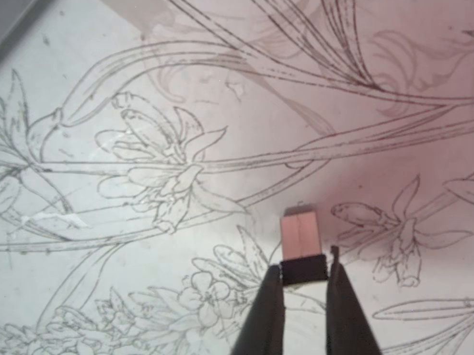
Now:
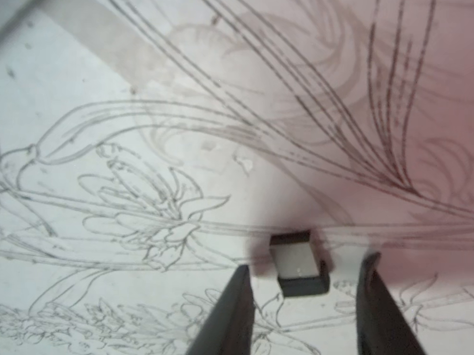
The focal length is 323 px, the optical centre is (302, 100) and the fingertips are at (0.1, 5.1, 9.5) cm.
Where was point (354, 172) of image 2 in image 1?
[325, 78]
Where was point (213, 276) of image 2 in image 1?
[219, 227]
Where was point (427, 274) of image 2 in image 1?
[410, 178]
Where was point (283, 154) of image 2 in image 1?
[266, 72]
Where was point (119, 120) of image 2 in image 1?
[131, 67]
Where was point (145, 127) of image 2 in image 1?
[153, 69]
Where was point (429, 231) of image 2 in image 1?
[399, 126]
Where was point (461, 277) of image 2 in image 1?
[440, 174]
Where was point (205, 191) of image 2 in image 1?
[205, 125]
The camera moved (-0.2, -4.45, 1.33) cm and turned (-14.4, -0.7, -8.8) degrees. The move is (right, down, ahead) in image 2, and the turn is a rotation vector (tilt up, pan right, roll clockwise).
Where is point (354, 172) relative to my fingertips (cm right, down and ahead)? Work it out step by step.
In image 1: (325, 78)
Lens distortion: small
Corrected for the turn = (325, 78) rotated by (14.4, 0.7, 8.8) degrees = (340, -2)
Shift in y = -2 − 172 = -174 px
Pixels from centre = -2 − 100 = -102 px
Depth = (focal length × move down − pixels from centre × move ahead) ÷ shift = (323 × (-4.45) − (-102) × 1.33) ÷ (-174) = (-1437.35 − (-135.66)) ÷ (-174) = -1301.69 ÷ (-174) = 7.5 cm
Right of the camera = (x − centre x) × depth ÷ focal length = (354 − 302) × 7.5 ÷ 323 = 1.2 cm
Down from the camera = (y − centre y) × depth ÷ focal length = (172 − 100) × 7.5 ÷ 323 = 1.7 cm
Offset = (right, down, depth) − fingertips = (1.2, 1.7, 7.5) − (0.1, 5.1, 9.5) = (1.1, -3.4, -2.0) cm
Would closing now pinch that exact spot? no
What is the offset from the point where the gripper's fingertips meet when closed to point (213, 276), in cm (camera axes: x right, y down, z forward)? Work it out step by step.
In image 1: (219, 227)
Lens distortion: small
Corrected for the turn = (219, 227) rotated by (14.4, 0.7, 8.8) degrees = (217, 127)
Shift in y = 127 − 276 = -149 px
Pixels from centre = 127 − 100 = 27 px
Depth = (focal length × move down − pixels from centre × move ahead) ÷ shift = (323 × (-4.45) − 27 × 1.33) ÷ (-149) = (-1437.35 − 35.91) ÷ (-149) = -1473.26 ÷ (-149) = 9.9 cm
Right of the camera ≈ -2.8 cm
Down from the camera ≈ 5.0 cm
Offset = (right, down, depth) − fingertips = (-2.8, 5.0, 9.9) − (0.1, 5.1, 9.5) = (-2.9, -0.1, 0.4) cm
Would closing now pinch that exact spot? maybe
